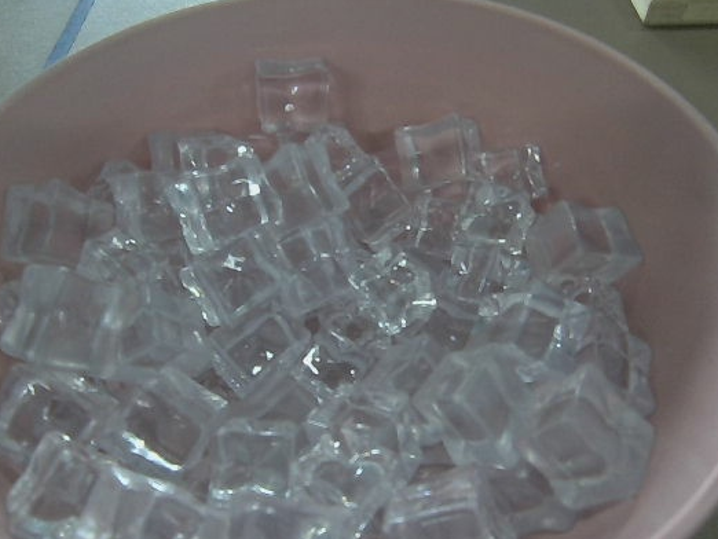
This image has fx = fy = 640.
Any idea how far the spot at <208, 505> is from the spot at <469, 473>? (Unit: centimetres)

~5.5 centimetres

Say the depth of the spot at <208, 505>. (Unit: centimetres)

That's 12.6 centimetres.

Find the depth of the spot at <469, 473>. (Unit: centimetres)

It's about 13.6 centimetres away.

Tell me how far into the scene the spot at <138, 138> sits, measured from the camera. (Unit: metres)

Approximately 0.211 metres.

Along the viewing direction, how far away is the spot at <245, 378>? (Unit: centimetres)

I'd estimate 16.9 centimetres.

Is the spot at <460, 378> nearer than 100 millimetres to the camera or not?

No.

